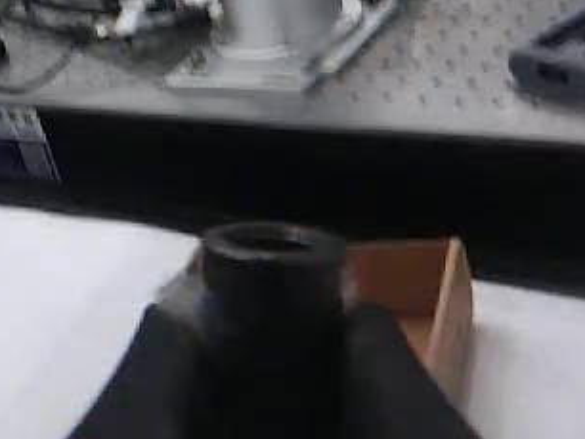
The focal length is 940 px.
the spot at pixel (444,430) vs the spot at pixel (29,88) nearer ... The spot at pixel (444,430).
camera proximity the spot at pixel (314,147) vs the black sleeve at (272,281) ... The black sleeve at (272,281).
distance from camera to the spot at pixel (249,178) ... 65 cm.
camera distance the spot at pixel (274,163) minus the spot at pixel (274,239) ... 52 cm.
